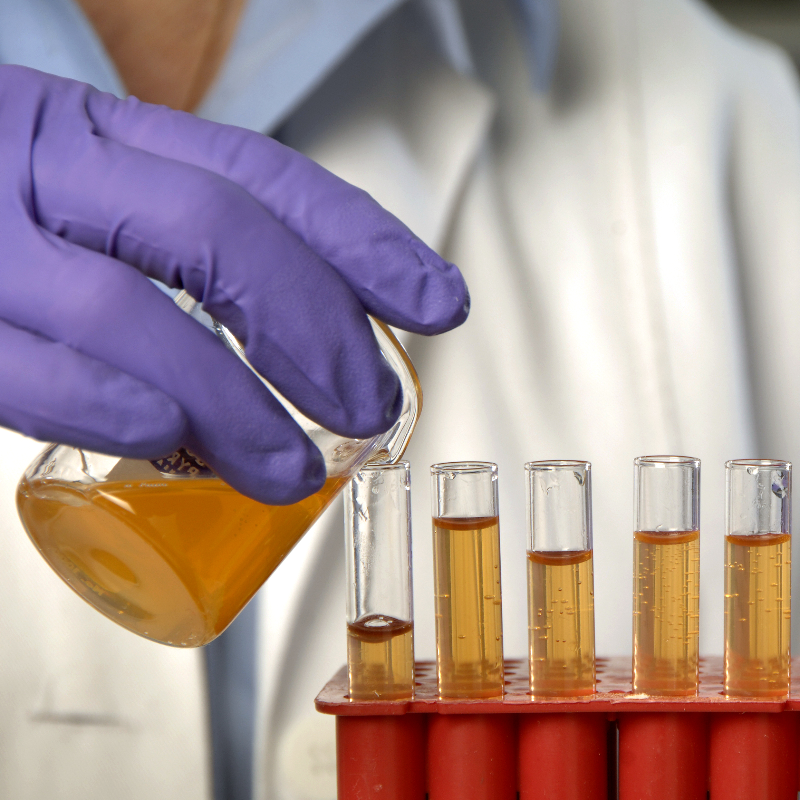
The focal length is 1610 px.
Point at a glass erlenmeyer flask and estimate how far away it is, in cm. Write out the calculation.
Position in the image: (185, 520)
Edges: (56, 570), (412, 430)
Span in the image = sqrt((412 - 56)**2 + (570 - 430)**2) = 383 px
Physical span ~ 8.4 cm
Depth = focal length * physical span / span in the image = 1610 * 8.4 / 383 = 35.3 cm
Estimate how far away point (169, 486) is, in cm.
35.2
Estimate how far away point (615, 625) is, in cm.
54.4
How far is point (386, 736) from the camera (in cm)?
37.3
